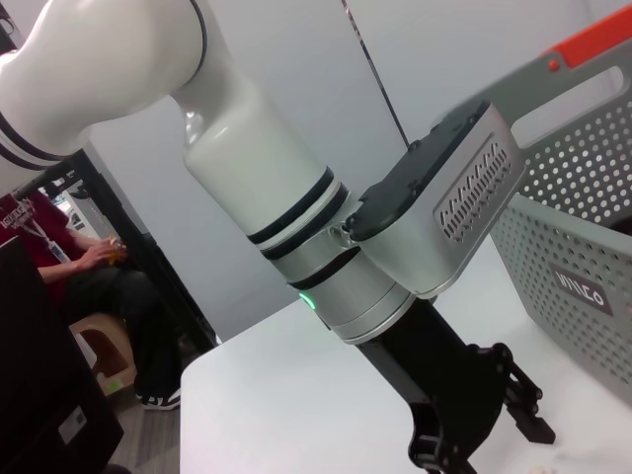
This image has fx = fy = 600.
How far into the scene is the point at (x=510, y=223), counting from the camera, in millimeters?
roughly 417 millimeters
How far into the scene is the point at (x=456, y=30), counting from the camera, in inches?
roughly 32.9 inches
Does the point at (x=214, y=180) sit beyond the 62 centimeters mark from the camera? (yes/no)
no
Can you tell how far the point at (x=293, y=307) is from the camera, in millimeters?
roughly 783 millimeters
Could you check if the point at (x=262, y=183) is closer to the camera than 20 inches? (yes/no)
yes
